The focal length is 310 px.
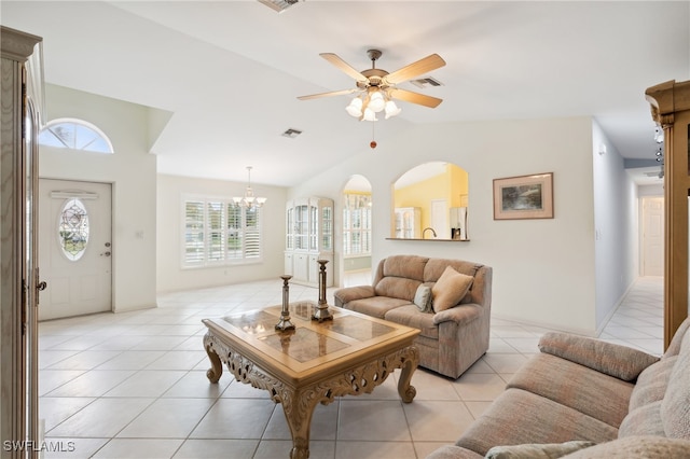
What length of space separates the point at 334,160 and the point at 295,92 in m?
2.53

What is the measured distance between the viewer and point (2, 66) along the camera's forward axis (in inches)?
41.7

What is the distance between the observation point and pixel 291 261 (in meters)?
7.58

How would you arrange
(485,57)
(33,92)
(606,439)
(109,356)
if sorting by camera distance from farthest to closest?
(109,356) > (485,57) > (33,92) > (606,439)

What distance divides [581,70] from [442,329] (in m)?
2.53

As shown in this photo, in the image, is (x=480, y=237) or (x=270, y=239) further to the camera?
(x=270, y=239)

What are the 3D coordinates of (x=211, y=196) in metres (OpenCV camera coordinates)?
(-2.94, -0.73, 6.77)

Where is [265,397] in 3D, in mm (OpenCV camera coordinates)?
(-606, 1282, 2346)

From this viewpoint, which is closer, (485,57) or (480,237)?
(485,57)

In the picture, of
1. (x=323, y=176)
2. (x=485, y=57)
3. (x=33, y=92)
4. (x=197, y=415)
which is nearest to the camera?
(x=33, y=92)

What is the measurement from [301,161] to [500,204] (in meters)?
3.79

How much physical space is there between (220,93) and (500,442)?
422 centimetres

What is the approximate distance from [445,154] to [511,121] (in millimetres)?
977

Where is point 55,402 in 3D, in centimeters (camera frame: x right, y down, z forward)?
(-213, 128, 226)

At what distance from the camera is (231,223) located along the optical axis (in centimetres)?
711

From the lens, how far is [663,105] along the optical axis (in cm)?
165

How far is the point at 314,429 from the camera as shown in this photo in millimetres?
1971

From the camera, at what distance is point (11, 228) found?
1092 mm

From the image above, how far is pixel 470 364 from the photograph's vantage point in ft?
9.06

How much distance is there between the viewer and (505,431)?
119 cm

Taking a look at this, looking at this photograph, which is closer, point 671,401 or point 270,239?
point 671,401

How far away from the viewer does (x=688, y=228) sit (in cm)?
163

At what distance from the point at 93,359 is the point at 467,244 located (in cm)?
471
